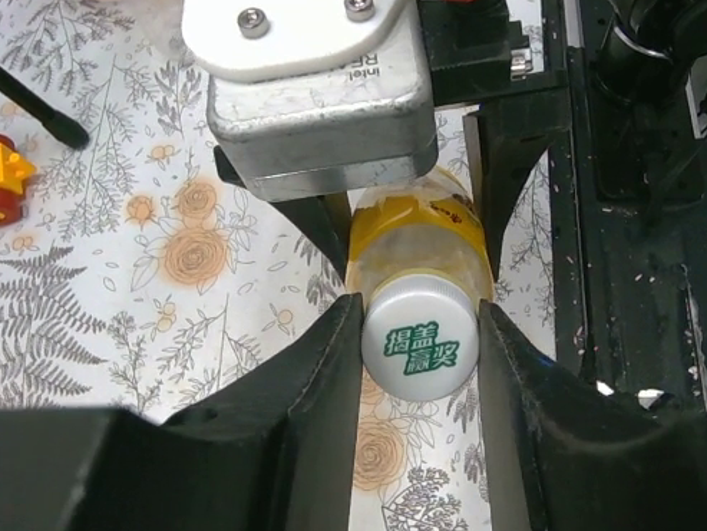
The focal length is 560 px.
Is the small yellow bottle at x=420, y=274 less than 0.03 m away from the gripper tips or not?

Yes

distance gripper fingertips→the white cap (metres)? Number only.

0.015

